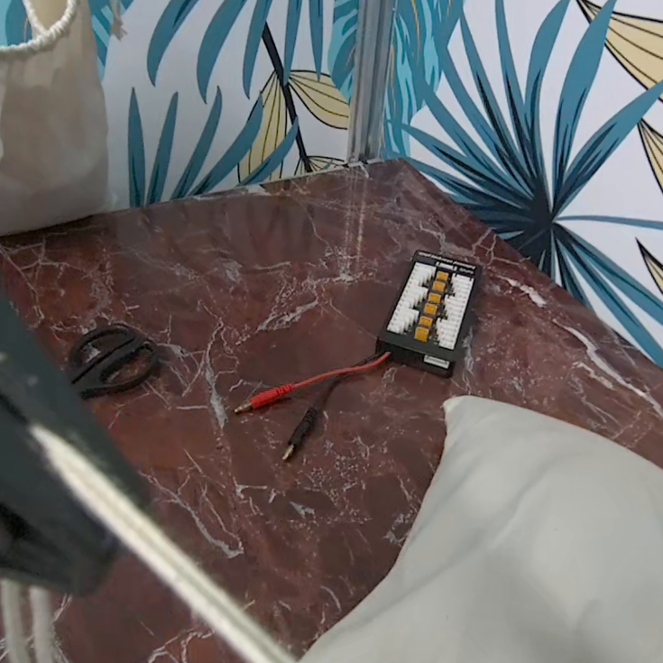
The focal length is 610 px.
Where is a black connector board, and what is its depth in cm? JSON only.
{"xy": [424, 337], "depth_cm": 51.2}
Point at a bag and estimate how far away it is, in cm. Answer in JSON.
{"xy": [9, 105], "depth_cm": 39.8}
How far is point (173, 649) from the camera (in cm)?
33.1
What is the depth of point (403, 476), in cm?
43.0
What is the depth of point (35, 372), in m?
0.08
